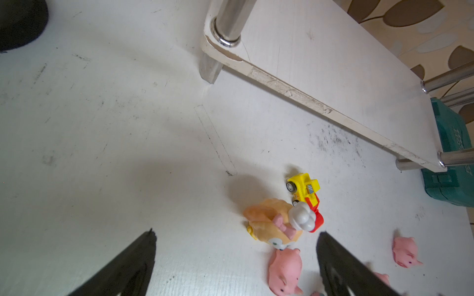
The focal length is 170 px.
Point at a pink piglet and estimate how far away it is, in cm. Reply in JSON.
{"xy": [284, 271], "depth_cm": 17.5}
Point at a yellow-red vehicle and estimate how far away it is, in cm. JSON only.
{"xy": [305, 189], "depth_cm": 21.3}
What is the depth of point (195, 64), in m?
0.211
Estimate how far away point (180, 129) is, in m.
0.185
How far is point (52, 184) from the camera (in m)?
0.132
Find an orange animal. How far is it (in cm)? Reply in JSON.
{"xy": [269, 223], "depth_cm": 14.7}
